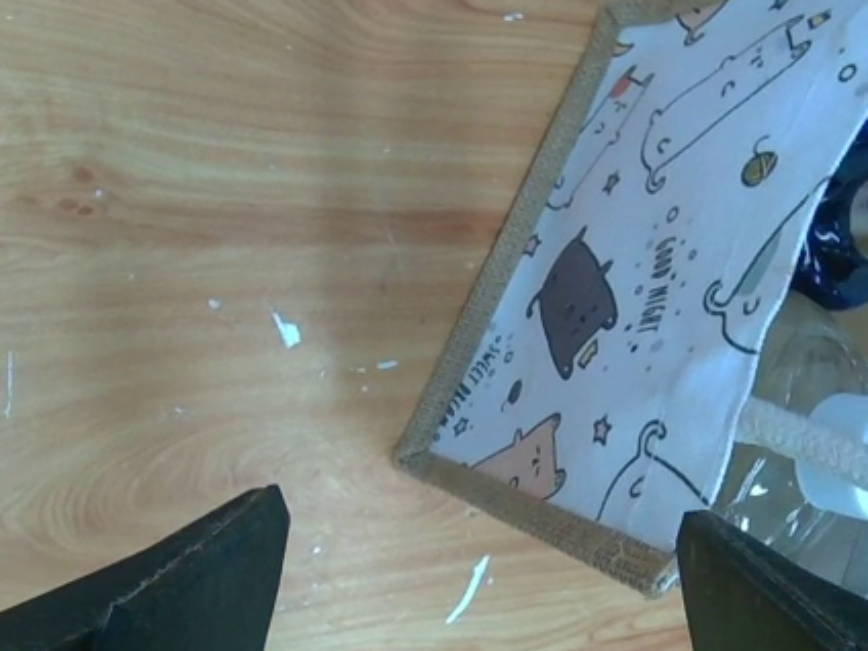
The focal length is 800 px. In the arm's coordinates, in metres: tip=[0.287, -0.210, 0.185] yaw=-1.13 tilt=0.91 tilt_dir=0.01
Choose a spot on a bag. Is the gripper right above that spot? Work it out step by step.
Bag: pixel (676, 312)
Going straight down, the gripper lands at: (266, 434)
Error right in the image ≈ 0.088 m
Error up in the image ≈ 0.045 m
Image right, in the arm's axes = (cos(yaw), sin(yaw)) = (cos(-1.13), sin(-1.13)) = (0.427, -0.904)
Image up, in the arm's axes = (-sin(yaw), cos(yaw)) = (0.904, 0.427)
Move = error right × image right + error up × image up = 0.088 × (0.427, -0.904) + 0.045 × (0.904, 0.427) = (0.078, -0.060) m
New position = tip + move = (0.287, -0.210) + (0.078, -0.060) = (0.365, -0.270) m
Distance to move = √(0.078² + (-0.060)²) = 0.098 m
Lined up (within 0.02 m)? 0.098 ≥ 0.02, so no
